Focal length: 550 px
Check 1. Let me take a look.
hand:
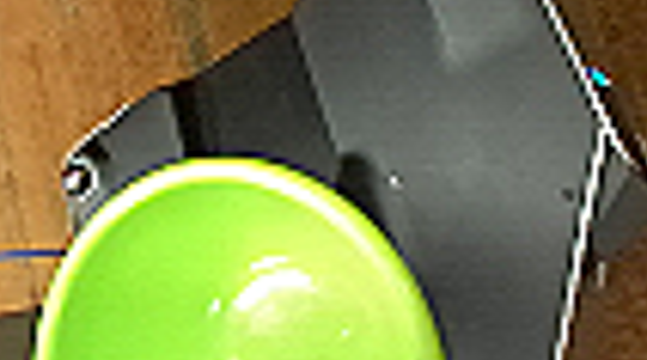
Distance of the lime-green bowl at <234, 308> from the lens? The z-distance from the camera to the lime-green bowl at <234, 308> is 6.5 inches.
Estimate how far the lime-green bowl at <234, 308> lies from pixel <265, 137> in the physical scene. The distance from pixel <265, 137> to the lime-green bowl at <234, 308> is 18.0 inches.
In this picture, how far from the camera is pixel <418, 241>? The estimated depth of pixel <418, 241> from the camera is 19.0 inches.
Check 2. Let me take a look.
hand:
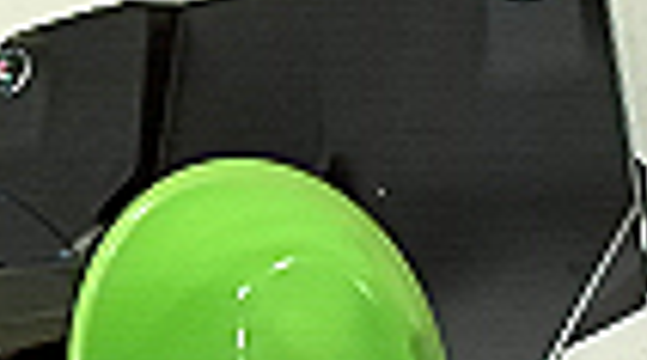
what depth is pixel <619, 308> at The depth of pixel <619, 308> is 16.6 inches.
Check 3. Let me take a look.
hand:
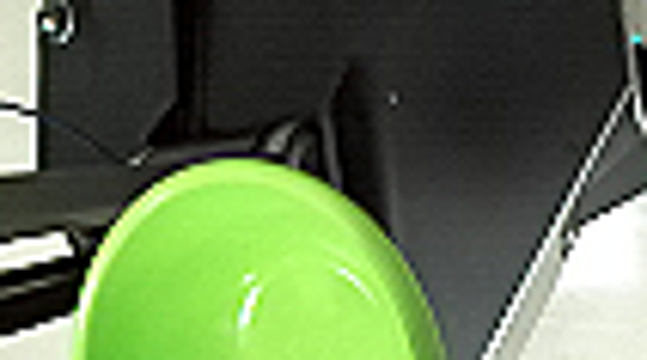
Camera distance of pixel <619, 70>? The range from the camera to pixel <619, 70> is 15.0 inches.
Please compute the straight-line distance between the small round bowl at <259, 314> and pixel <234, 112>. The distance from the small round bowl at <259, 314> to pixel <234, 112> is 15.9 inches.
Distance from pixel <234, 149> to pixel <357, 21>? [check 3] The segment joining pixel <357, 21> and pixel <234, 149> has a length of 6.1 inches.
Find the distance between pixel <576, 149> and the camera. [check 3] Pixel <576, 149> is at a depth of 15.4 inches.
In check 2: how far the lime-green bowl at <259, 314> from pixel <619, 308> Going straight from the lime-green bowl at <259, 314> to pixel <619, 308> covers 13.5 inches.
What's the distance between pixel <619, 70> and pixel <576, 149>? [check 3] The 3D distance between pixel <619, 70> and pixel <576, 149> comes to 2.5 inches.
